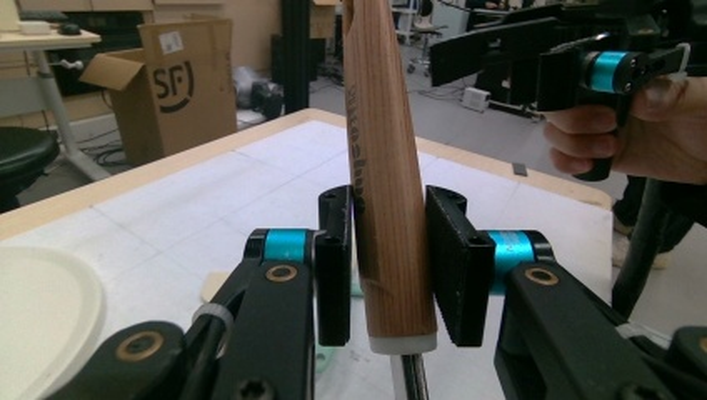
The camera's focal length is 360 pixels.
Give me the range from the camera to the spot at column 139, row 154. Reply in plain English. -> I'd estimate 1.738 m.
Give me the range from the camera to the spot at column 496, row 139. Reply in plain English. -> I'd estimate 2.441 m.
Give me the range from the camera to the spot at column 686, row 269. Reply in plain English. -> I'd estimate 1.403 m.
